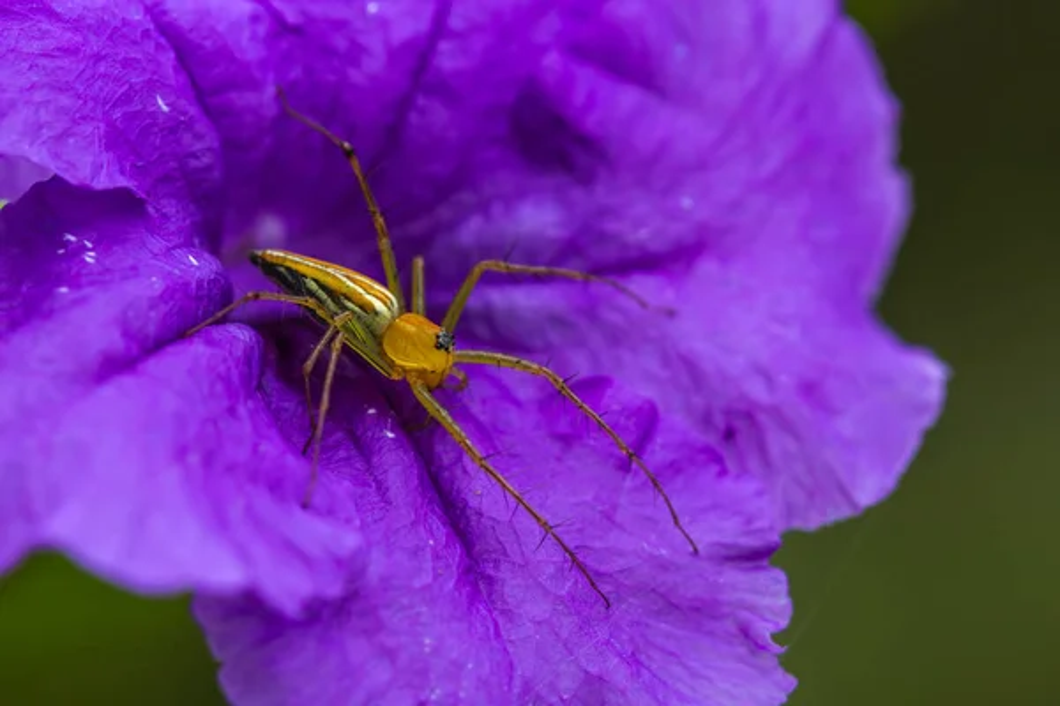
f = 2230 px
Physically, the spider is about 2 cm in length.
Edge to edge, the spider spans 1 cm.
